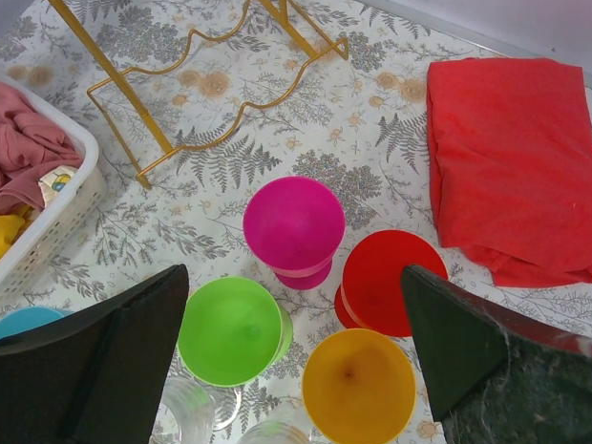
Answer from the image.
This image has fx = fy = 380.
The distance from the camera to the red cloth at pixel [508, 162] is 454 mm.
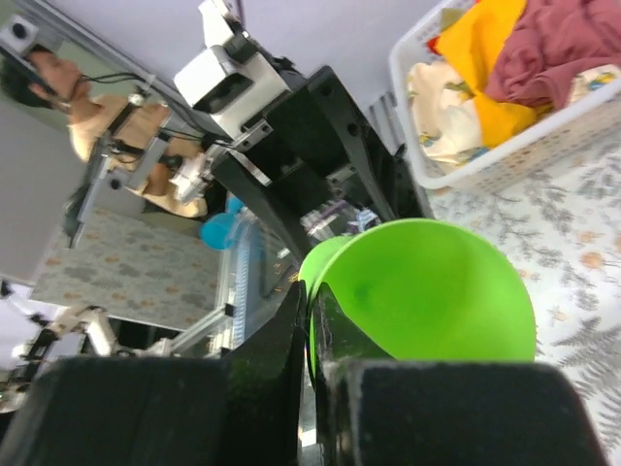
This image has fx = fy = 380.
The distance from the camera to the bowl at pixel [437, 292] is 165 mm.
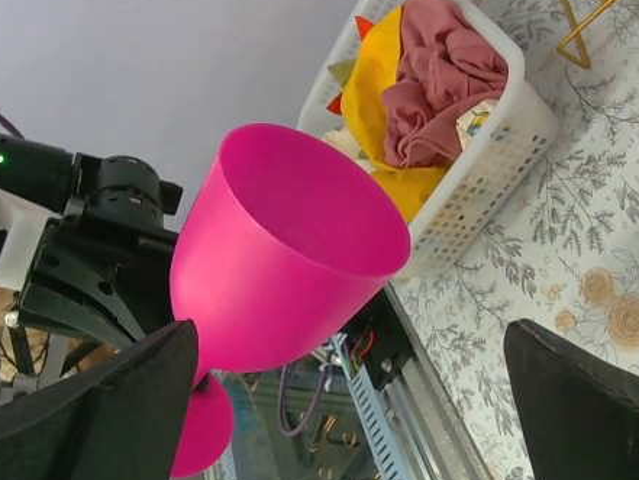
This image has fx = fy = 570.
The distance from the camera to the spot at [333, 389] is 729 mm.
